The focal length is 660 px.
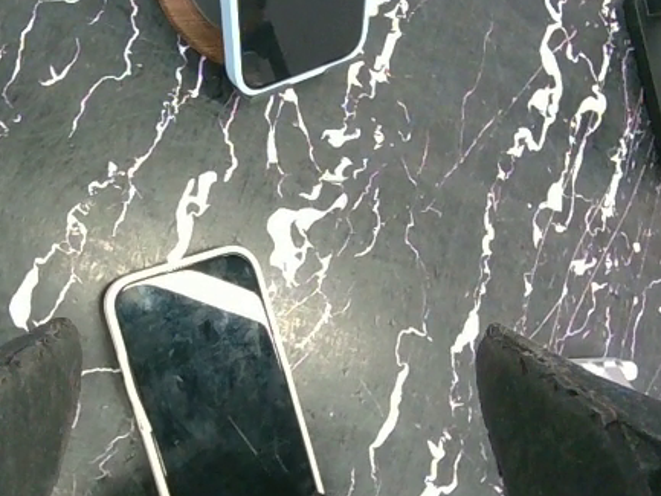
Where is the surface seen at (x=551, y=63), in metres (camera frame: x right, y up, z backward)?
(0.142, 0.119, -0.435)

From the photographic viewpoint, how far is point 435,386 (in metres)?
0.379

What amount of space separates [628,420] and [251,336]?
241 millimetres

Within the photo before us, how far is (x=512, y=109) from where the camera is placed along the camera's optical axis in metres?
0.417

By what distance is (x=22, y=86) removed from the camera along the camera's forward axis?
0.284 meters

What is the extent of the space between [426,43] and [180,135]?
160mm

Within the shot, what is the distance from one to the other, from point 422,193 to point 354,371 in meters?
0.108

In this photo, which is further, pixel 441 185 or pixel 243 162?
pixel 441 185

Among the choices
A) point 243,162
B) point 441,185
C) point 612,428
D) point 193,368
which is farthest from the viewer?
point 441,185

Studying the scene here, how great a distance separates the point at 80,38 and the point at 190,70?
0.053m

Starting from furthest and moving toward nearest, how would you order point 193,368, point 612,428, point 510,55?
1. point 510,55
2. point 193,368
3. point 612,428

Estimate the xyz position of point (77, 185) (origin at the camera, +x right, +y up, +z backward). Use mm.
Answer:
(-115, 28, -293)

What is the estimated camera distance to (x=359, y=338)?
0.357 m

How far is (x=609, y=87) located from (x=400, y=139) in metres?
0.178

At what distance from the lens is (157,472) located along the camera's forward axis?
29.5 centimetres

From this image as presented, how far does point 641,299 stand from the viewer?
461 millimetres

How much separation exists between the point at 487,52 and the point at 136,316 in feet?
0.866

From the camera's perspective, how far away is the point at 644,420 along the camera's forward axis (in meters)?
0.092

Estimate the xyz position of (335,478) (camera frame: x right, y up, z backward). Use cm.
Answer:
(0.2, -12.2, -34.7)

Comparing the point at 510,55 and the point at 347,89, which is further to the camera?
the point at 510,55

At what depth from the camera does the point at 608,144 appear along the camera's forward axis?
45.6 cm

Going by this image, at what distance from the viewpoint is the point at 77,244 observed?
0.955ft
